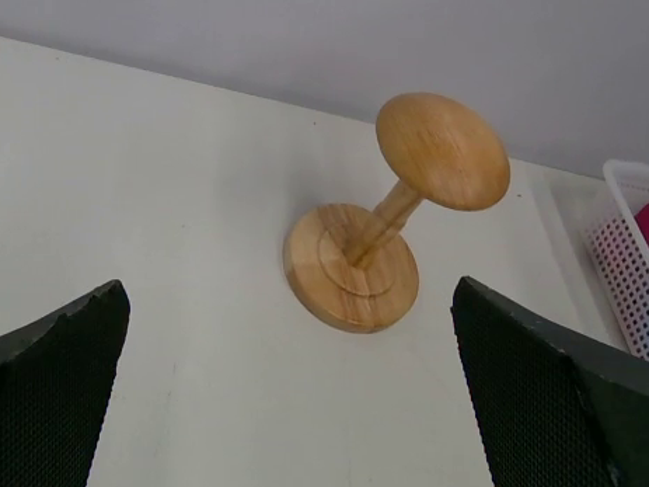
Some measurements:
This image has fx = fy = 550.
Is the gap between the camera and the point at (37, 367) smaller than 20 centimetres? Reply YES or NO. YES
For this image, is the camera closer to the point at (67, 364) or not, when compared with the point at (195, 409)? Reply YES or NO. YES
How distant is the point at (592, 4) from the tan hourglass-shaped wooden stand at (388, 222)? I need it in centimeters. 39.7
